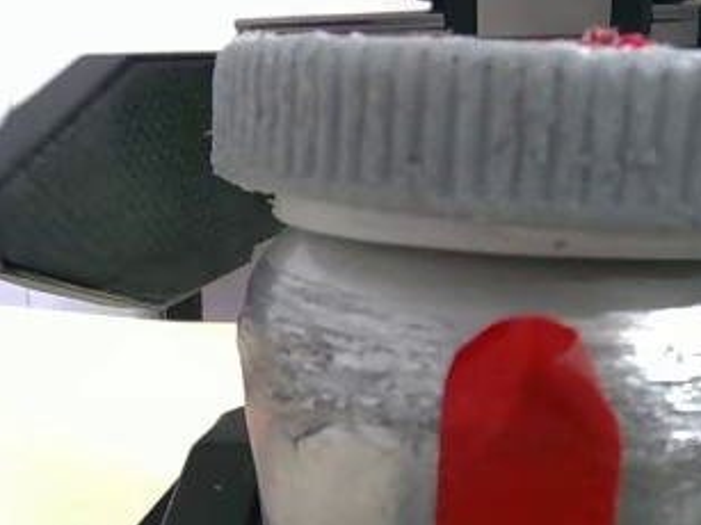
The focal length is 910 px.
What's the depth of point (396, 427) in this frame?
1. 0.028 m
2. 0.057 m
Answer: 2.
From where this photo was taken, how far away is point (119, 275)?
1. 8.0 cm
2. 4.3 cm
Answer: 1.
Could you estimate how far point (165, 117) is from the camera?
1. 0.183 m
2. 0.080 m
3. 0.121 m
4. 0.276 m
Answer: 2.
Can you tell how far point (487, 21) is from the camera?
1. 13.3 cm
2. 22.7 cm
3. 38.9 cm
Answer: 1.
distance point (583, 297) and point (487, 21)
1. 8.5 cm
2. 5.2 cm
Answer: 1.
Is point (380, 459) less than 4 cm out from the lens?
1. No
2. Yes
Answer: 1.
